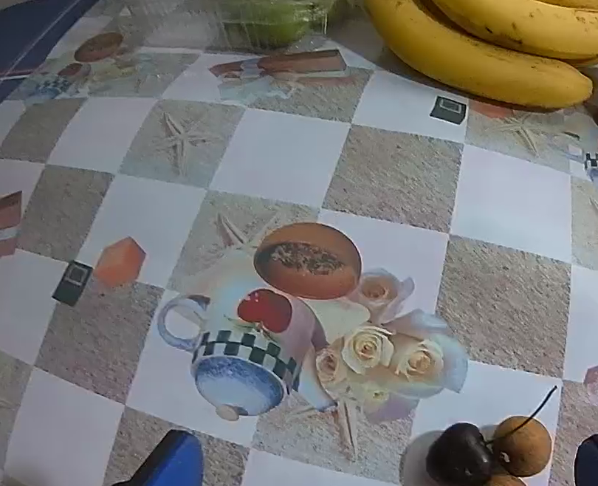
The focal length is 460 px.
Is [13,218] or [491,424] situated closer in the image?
[491,424]

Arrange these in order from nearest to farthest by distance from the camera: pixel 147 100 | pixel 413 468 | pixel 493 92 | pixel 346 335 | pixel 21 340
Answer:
pixel 413 468 < pixel 346 335 < pixel 21 340 < pixel 493 92 < pixel 147 100

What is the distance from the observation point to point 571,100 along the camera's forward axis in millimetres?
242

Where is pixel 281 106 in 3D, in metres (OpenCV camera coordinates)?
(-0.013, -0.085, 0.275)

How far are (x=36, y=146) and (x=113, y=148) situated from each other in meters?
0.075

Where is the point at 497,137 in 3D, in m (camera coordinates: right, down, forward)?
(0.116, -0.067, 0.249)

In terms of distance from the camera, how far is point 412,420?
7.05 inches

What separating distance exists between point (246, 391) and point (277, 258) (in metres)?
0.067

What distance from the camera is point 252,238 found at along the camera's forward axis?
0.233 meters

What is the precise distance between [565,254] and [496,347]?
66 mm

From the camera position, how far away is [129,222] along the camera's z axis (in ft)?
0.815

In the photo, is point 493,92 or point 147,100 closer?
point 493,92

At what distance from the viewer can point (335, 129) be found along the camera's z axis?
0.857 feet

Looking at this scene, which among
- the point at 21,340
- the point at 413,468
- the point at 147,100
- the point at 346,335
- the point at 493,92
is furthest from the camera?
the point at 147,100

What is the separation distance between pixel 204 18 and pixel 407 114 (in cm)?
16.6

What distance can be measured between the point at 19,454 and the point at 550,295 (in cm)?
28.8

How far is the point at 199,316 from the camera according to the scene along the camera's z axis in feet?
0.706

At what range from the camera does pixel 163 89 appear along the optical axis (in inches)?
11.82

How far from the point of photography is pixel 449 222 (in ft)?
0.728

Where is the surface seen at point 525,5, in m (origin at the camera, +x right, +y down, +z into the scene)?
(0.127, -0.150, 0.224)

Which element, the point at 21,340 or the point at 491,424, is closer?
the point at 491,424

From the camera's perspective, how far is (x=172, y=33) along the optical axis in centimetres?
33.2

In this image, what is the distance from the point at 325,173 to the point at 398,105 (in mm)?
69
